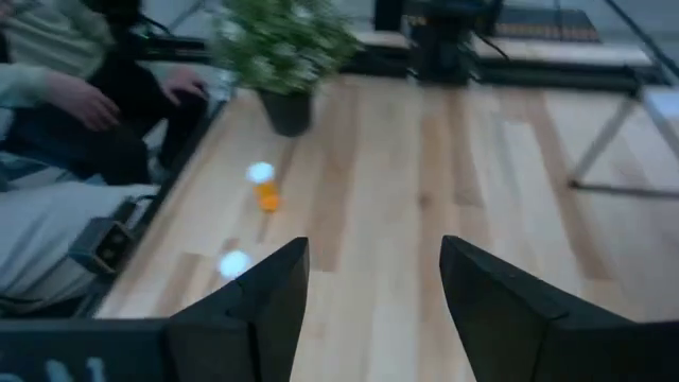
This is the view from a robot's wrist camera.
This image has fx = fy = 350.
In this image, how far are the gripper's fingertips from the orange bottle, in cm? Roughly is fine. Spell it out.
Thirty-one centimetres.

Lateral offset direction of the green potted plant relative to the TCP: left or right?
Left.

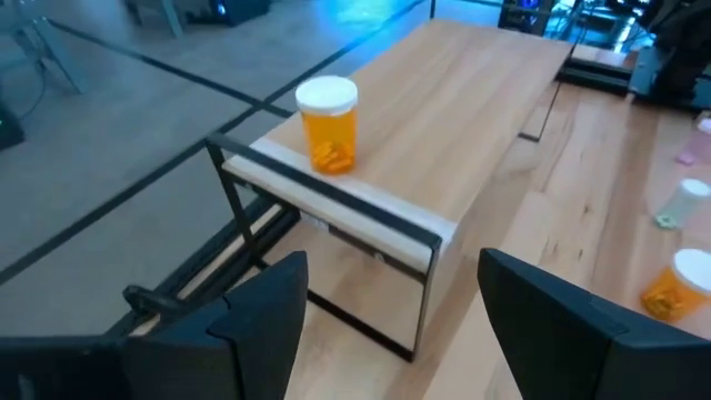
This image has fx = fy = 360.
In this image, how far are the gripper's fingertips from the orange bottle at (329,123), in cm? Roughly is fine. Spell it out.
Seventeen centimetres.

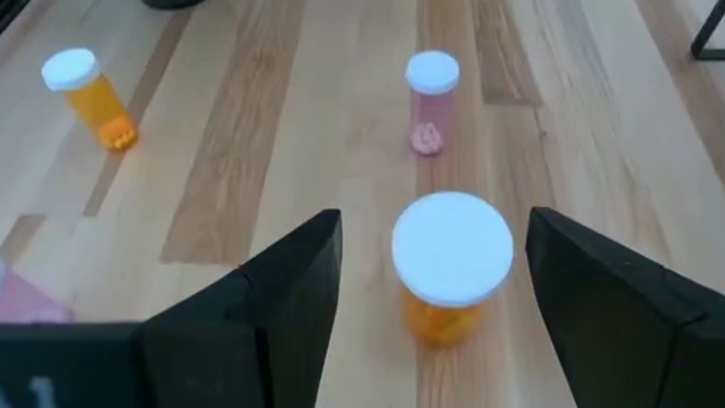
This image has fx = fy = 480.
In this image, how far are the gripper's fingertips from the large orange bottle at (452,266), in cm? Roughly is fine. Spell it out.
Seven centimetres.

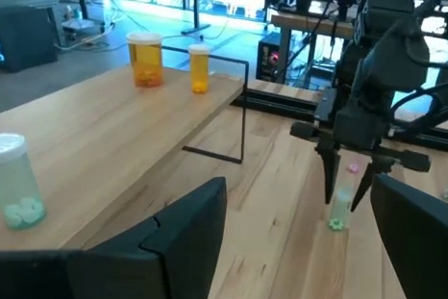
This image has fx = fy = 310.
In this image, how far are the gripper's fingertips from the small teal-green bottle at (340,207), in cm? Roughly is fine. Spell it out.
Thirty-five centimetres.

